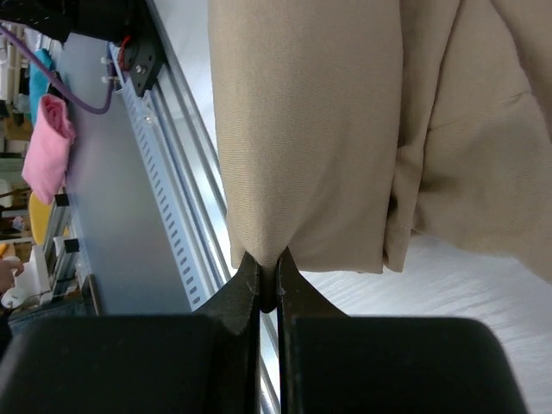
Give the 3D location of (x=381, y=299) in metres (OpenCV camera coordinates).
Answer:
(0.062, 0.053, 0.196)

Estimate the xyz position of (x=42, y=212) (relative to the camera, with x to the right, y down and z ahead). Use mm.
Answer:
(-753, 16, 1085)

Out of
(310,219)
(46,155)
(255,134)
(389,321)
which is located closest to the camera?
(389,321)

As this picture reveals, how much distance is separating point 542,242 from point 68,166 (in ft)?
2.60

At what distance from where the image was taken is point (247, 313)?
7.9cm

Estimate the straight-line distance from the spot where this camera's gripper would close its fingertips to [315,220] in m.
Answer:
0.03

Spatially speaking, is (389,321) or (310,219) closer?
(389,321)

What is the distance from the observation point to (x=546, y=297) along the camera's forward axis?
0.14 metres

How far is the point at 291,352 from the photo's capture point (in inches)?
1.74

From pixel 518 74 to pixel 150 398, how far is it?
17.1cm

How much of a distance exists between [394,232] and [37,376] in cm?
16.6

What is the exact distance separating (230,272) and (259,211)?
20.0 centimetres

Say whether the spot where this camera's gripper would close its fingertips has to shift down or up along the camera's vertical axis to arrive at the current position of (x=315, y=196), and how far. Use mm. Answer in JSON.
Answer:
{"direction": "up", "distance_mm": 25}

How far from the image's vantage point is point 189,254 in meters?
0.35

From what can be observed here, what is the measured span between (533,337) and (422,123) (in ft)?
0.35

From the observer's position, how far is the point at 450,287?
0.17 m

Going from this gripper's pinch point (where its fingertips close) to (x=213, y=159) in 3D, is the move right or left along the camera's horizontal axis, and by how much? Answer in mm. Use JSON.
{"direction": "left", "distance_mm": 54}

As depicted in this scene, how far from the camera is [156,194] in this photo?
0.40 meters

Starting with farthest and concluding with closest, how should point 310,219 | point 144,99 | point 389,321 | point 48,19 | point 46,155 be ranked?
point 46,155 → point 144,99 → point 48,19 → point 310,219 → point 389,321

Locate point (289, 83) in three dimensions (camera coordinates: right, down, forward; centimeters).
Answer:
(0.5, -4.2, 11.3)

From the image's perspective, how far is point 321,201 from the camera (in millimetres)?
134

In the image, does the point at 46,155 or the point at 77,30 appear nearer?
the point at 77,30

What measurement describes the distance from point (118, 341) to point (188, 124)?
329mm

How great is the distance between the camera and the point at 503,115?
0.466 feet

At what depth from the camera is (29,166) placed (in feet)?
2.34

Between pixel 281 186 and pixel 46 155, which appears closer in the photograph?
pixel 281 186

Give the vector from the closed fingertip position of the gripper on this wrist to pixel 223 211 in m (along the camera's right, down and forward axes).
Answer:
(-0.044, -0.017, 0.157)
